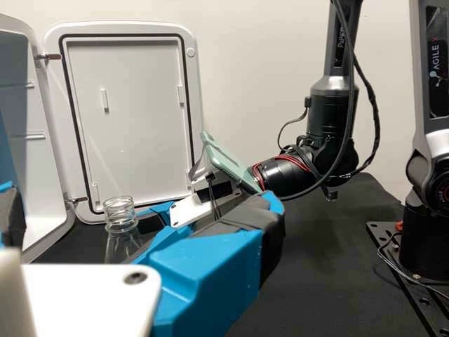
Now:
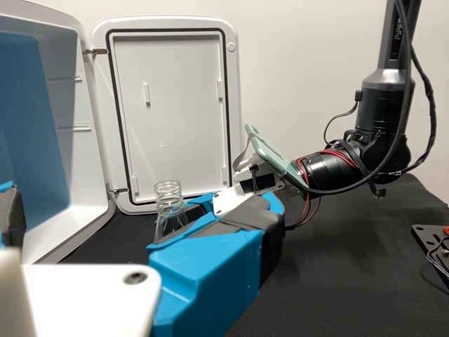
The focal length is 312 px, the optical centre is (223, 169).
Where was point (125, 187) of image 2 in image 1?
[85, 195]
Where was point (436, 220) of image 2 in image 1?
[388, 216]
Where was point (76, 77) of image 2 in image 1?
[28, 83]
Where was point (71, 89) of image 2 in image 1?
[23, 96]
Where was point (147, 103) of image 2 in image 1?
[106, 109]
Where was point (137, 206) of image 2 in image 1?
[99, 215]
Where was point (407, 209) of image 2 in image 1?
[363, 207]
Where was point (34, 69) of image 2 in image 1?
out of view
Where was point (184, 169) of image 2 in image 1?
[147, 175]
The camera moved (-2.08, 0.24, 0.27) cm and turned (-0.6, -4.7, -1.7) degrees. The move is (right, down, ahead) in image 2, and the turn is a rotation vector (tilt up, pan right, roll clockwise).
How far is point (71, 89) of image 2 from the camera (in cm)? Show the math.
Same point in image 1: (23, 96)
Lens distortion: too large to triangulate
Depth by eye ~ 55.1 cm
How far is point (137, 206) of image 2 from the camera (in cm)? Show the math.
Same point in image 1: (99, 215)
Lens distortion: small
Without the rotation = (99, 215) rotated by (0.6, 4.7, 1.7) degrees = (127, 207)
Parallax in x = 127 - 137 = -10 px
Pixels from centre = 127 - 223 = -96 px
Depth = (focal length * move right - pixels from centre * move ahead) / parallax = (312 * (-2.08) - (-96) * 0.27) / (-10) = (-648.96 - (-25.92)) / (-10) = -623.04 / (-10) = 62.3 cm
